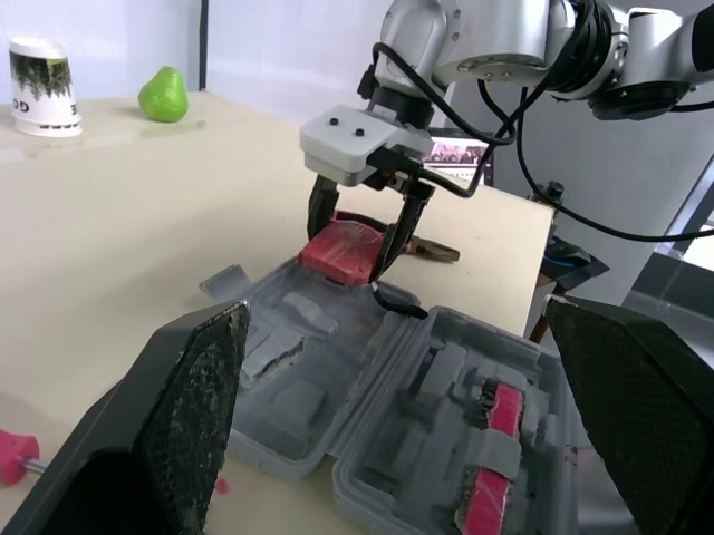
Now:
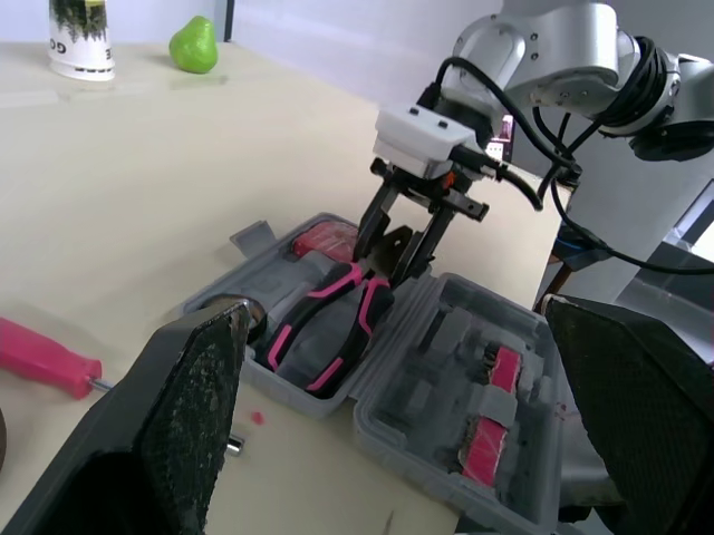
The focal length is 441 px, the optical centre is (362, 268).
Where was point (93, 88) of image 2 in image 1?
[59, 144]
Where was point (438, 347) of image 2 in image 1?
[428, 388]
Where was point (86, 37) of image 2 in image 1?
[49, 94]
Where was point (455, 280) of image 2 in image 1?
[446, 313]
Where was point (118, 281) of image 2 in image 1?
[69, 343]
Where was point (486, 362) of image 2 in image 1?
[484, 403]
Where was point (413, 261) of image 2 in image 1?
moved
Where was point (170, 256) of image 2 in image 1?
[129, 311]
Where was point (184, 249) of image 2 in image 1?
[146, 302]
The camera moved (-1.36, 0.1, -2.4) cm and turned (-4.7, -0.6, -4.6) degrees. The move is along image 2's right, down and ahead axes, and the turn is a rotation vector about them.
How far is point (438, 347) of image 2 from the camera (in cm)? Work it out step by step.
Match in image 1: (428, 388)
Lens distortion: small
With the camera's turn undone = (428, 388) rotated by (4.7, 0.6, 4.6) degrees = (423, 355)
Parallax in x = 423 - 438 = -15 px
Pixels from centre = 423 - 362 = 61 px
Depth = (focal length · move right - pixels from centre · move ahead) / parallax = (441 · (-1.36) - 61 · (-2.4)) / (-15) = (-599.76 - (-146.4)) / (-15) = -453.36 / (-15) = 30.2 cm
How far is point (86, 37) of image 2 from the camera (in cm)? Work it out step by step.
Match in image 1: (49, 94)
Lens distortion: too large to triangulate
Depth ≈ 55.1 cm
